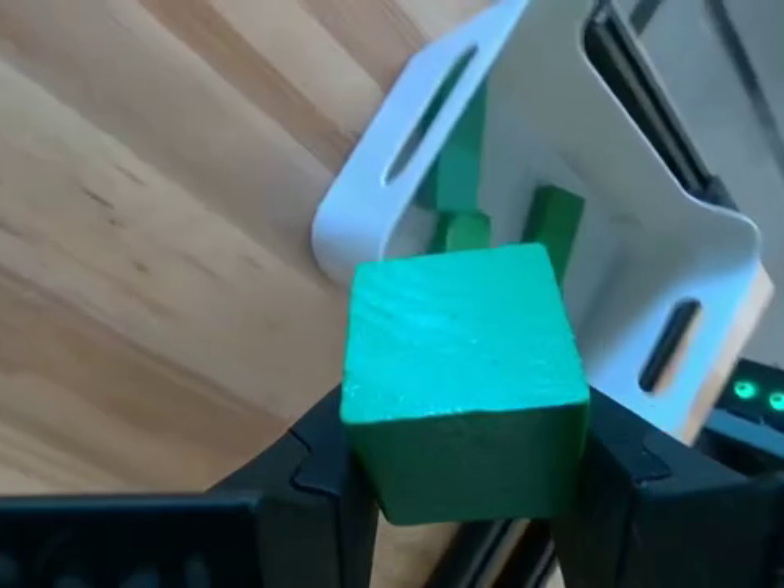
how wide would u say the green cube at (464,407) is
About 3.1 cm

